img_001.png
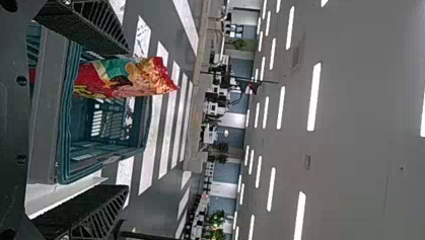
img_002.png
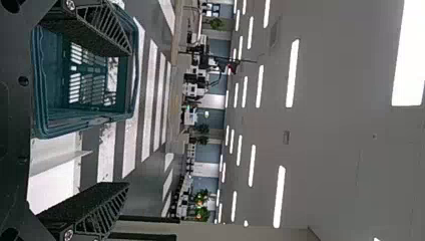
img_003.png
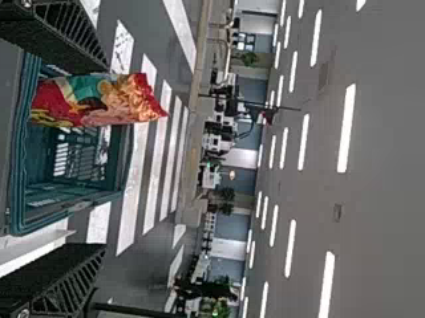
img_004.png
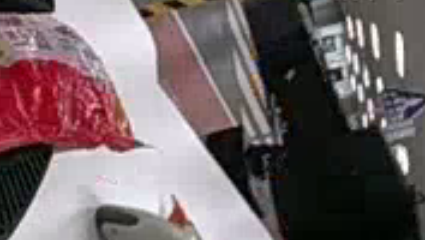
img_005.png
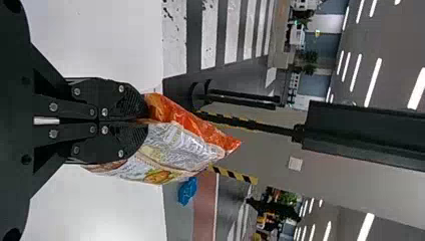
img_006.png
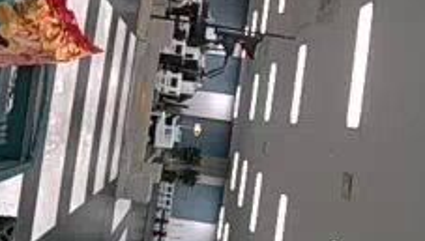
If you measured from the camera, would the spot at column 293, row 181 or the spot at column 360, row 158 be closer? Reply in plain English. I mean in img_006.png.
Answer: It looks like the spot at column 360, row 158 is nearer.
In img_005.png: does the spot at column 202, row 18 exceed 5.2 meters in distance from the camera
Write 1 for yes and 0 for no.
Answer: 0
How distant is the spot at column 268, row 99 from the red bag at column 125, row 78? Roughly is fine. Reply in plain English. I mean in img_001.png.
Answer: My estimate is 8.6 meters.
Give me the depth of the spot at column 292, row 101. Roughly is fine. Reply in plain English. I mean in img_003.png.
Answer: That's 8.3 meters.
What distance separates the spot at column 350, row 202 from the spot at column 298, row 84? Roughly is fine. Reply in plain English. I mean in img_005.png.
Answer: Roughly 14.1 meters in a straight line.
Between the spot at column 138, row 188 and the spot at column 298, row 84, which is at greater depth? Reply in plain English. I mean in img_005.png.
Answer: My answer is the spot at column 298, row 84.
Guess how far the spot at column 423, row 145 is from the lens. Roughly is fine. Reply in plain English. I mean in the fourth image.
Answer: The spot at column 423, row 145 sits about 8.7 meters away.
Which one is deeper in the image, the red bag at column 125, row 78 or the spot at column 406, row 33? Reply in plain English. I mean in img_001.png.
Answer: The more distant is the spot at column 406, row 33.
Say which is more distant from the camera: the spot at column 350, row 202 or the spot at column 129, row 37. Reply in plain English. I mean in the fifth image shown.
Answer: That would be the spot at column 350, row 202.
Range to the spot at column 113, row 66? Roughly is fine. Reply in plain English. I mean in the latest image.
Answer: I'd estimate 5.0 meters.
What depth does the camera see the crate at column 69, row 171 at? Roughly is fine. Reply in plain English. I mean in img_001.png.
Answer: Roughly 0.3 meters from the viewpoint.
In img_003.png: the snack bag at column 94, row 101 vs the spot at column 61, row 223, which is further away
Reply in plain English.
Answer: Farther: the spot at column 61, row 223
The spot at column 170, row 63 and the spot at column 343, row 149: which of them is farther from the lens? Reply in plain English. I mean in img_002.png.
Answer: The more distant is the spot at column 170, row 63.
